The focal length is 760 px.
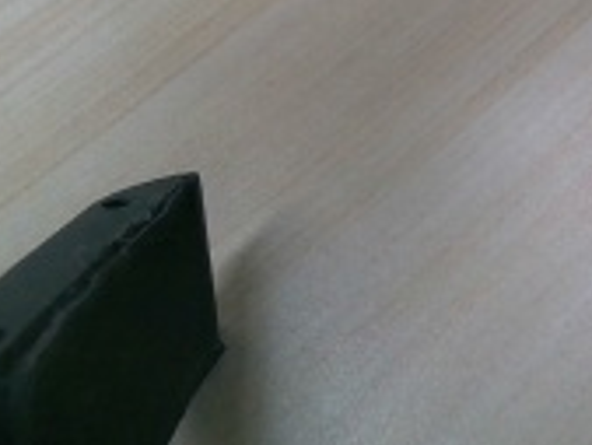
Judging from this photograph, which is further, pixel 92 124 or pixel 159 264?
pixel 92 124

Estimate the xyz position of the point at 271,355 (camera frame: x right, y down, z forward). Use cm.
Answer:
(-0.3, 1.8, 11.0)

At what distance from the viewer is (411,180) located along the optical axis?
0.381 ft

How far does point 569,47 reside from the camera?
12.0 cm

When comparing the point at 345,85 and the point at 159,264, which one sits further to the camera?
the point at 345,85

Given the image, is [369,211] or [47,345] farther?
[369,211]

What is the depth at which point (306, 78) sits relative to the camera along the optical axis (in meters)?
0.127

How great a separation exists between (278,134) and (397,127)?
0.019m

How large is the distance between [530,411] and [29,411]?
0.209 feet

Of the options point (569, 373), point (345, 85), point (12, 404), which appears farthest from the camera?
point (345, 85)

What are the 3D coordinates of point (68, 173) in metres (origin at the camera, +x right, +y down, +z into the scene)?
(-0.034, -0.008, 0.128)

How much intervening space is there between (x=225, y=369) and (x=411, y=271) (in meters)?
0.029

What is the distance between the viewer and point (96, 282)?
0.070 m

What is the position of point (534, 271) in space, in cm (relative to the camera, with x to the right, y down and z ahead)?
(3.4, 0.7, 10.7)

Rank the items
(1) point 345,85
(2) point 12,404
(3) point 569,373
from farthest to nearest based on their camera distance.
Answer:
(1) point 345,85, (3) point 569,373, (2) point 12,404

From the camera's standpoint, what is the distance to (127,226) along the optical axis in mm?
77

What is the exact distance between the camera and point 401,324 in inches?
4.24

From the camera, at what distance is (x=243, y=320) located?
0.113 metres

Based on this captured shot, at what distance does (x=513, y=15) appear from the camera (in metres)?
0.124

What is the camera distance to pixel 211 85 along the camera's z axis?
0.129 m

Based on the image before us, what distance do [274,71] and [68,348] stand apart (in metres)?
0.072

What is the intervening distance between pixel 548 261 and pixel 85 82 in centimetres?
8.1

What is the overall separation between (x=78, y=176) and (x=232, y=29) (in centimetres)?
3.4
